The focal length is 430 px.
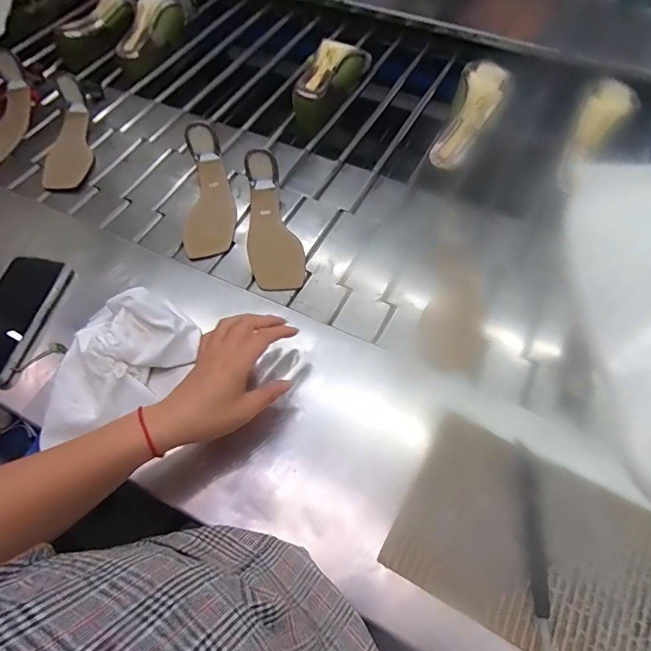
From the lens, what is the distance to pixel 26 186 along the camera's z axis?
746 mm

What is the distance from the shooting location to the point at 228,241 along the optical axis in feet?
2.125

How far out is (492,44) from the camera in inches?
33.76

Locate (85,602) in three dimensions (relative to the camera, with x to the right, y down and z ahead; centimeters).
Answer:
(-11.6, 13.5, 21.1)

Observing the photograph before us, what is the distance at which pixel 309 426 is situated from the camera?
45.3cm

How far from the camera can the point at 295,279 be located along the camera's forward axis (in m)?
0.599

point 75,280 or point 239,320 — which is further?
point 75,280

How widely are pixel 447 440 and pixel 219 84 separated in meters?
0.833

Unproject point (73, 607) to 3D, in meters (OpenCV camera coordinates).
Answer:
(-0.119, 0.134, 0.206)

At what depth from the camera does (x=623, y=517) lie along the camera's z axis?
0.371 metres

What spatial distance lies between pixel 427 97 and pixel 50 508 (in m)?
0.850

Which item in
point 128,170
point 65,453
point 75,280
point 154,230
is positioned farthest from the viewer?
point 128,170

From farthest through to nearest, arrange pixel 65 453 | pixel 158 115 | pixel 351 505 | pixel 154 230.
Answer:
pixel 158 115, pixel 154 230, pixel 351 505, pixel 65 453

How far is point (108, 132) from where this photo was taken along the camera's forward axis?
2.667 feet

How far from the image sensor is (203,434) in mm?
388

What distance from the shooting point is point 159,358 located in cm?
48.6

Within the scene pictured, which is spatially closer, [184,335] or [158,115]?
[184,335]

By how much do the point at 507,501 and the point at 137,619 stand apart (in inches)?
12.22

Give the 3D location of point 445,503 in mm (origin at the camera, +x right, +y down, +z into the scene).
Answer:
(111, 166, 386)

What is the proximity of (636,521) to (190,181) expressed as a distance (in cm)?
74.3

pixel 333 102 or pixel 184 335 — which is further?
pixel 333 102

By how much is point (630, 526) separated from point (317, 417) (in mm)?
311

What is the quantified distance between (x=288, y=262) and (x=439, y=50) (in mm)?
623
